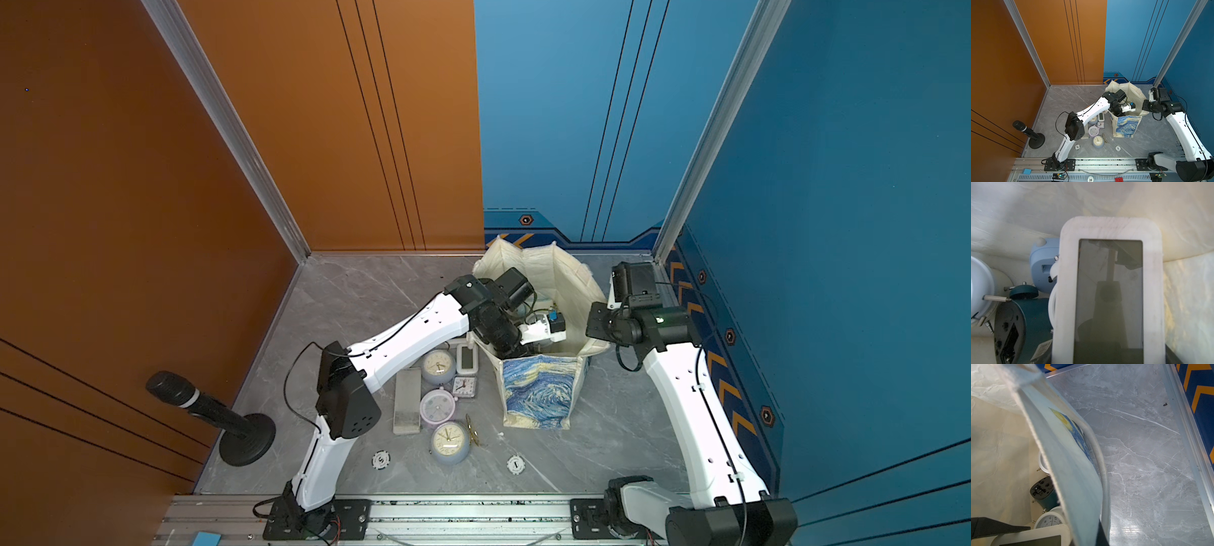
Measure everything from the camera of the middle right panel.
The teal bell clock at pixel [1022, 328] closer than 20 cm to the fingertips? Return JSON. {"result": true}
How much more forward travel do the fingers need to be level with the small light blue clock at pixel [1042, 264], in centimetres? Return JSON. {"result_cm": 8.6}
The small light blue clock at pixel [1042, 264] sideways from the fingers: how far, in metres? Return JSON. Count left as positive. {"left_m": 0.088}
